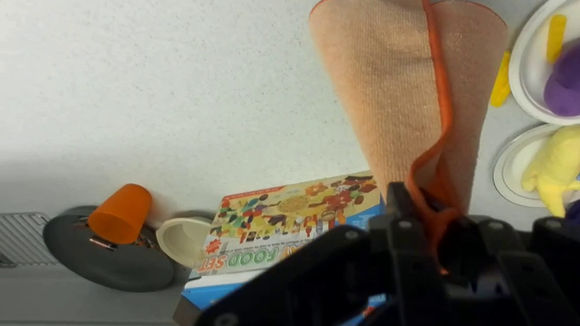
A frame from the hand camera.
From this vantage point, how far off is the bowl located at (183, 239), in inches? About 28.5 in
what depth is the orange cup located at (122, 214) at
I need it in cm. About 60.6 cm
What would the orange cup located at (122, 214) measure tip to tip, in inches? About 4.0 in
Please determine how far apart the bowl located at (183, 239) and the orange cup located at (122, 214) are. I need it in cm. About 14.4 cm
